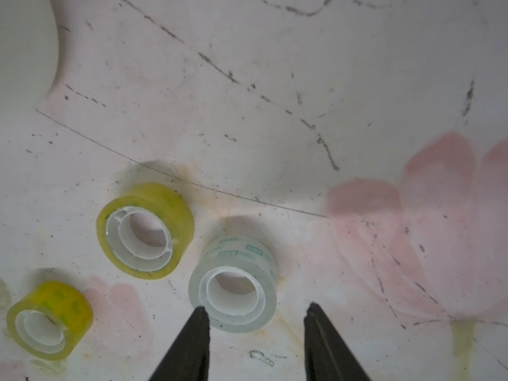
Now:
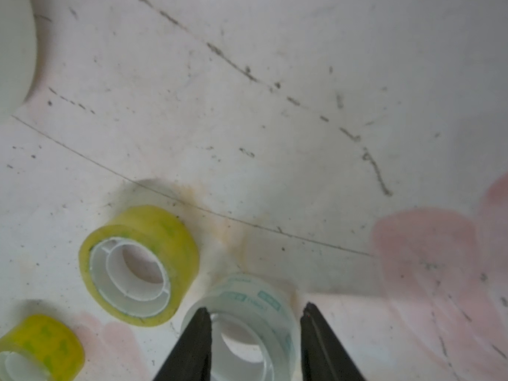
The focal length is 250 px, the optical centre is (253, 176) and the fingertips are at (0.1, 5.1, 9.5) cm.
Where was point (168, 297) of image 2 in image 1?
[170, 255]
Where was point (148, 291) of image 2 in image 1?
[153, 252]
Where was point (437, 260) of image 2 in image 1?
[374, 218]
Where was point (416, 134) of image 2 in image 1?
[355, 124]
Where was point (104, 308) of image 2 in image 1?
[117, 266]
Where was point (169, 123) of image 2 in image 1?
[168, 115]
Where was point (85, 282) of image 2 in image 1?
[101, 244]
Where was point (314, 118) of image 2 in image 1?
[281, 112]
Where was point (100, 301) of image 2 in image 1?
[114, 260]
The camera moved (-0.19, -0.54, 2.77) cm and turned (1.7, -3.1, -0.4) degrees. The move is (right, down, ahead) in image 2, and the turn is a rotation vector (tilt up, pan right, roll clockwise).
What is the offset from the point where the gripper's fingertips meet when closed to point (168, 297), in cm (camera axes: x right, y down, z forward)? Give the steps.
Same point in image 1: (170, 255)
Lens distortion: small
Without the rotation = (170, 255) rotated by (-1.7, 3.1, 0.4) degrees = (183, 261)
Parallax in y = 261 − 297 = -36 px
Pixels from centre = 261 − 176 = 85 px
Depth = (focal length × move down − pixels from centre × move ahead) / parallax = (250 × (-0.54) − 85 × 2.77) / (-36) = (-135 − 235.45) / (-36) = -370.45 / (-36) = 10.3 cm
Right of the camera ≈ -3.5 cm
Down from the camera ≈ 4.6 cm
From the fingertips = (right, down, depth) − fingertips = (-3.5, 4.6, 10.3) − (0.1, 5.1, 9.5) = (-3.6, -0.5, 0.8) cm
Would closing now pinch that exact spot? maybe
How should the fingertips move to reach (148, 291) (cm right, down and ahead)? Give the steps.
Same point in image 1: (153, 252)
Lens distortion: small
Without the rotation = (153, 252) rotated by (-1.7, 3.1, 0.4) degrees = (167, 258)
Parallax in y = 258 − 291 = -33 px
Pixels from centre = 258 − 176 = 82 px
Depth = (focal length × move down − pixels from centre × move ahead) / parallax = (250 × (-0.54) − 82 × 2.77) / (-33) = (-135 − 227.14) / (-33) = -362.14 / (-33) = 11.0 cm
Right of the camera ≈ -4.6 cm
Down from the camera ≈ 4.7 cm
From the fingertips = (right, down, depth) − fingertips = (-4.6, 4.7, 11.0) − (0.1, 5.1, 9.5) = (-4.7, -0.4, 1.5) cm
Would closing now pinch that exact spot? maybe
